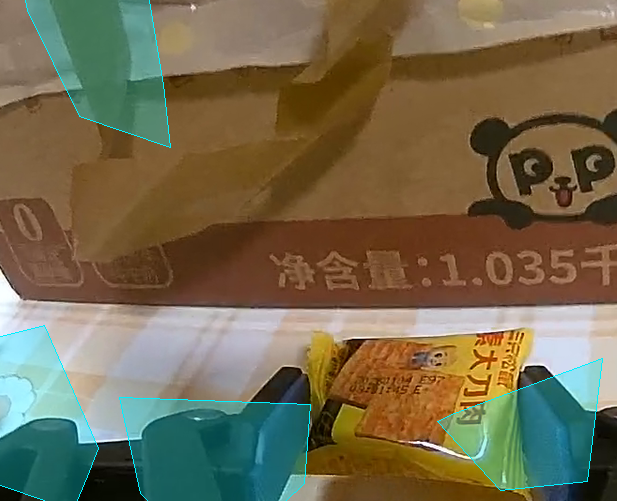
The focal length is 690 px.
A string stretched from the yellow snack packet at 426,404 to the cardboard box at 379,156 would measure 84mm.
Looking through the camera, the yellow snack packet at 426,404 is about 128mm away.
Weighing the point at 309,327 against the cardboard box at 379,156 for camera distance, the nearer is the cardboard box at 379,156.
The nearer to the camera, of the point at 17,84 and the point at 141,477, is the point at 141,477.
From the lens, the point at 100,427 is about 218mm away.
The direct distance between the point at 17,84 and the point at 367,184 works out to 125mm.
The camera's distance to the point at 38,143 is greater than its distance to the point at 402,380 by 99mm.
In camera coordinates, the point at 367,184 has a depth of 197mm.
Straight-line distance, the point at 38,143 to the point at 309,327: 115mm.
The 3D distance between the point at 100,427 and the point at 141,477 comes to 138mm.
